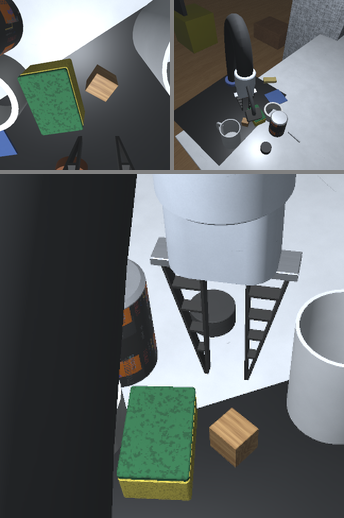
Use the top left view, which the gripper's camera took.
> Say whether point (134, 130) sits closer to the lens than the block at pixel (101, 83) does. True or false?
false
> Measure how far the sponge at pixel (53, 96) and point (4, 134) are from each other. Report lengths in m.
0.144 metres
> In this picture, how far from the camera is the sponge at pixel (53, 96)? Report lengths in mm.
202 millimetres
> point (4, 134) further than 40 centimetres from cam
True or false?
false
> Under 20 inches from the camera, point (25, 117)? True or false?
true
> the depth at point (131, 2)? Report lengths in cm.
18.5 centimetres
